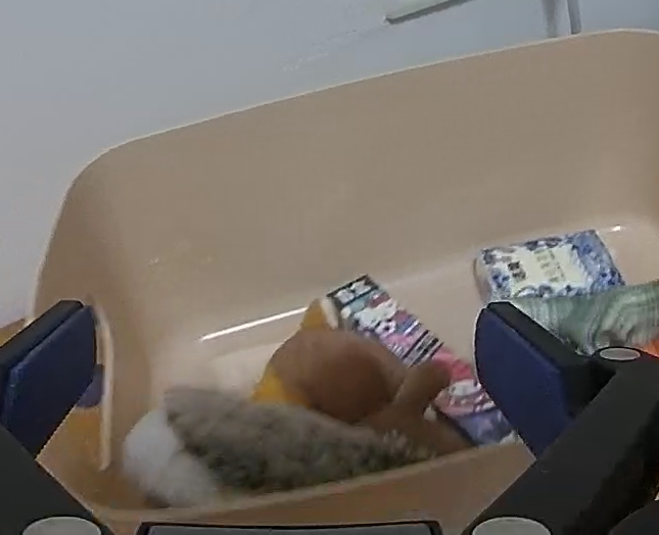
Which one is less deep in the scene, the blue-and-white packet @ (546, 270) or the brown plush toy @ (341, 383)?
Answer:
It's the brown plush toy.
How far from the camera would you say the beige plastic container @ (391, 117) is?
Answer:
The camera is 345 mm from the beige plastic container @ (391, 117).
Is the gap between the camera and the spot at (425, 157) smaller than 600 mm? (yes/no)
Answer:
yes
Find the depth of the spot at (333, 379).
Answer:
270 mm or so.
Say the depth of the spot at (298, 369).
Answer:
I'd estimate 275 mm.
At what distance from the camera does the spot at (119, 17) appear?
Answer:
About 375 mm from the camera.
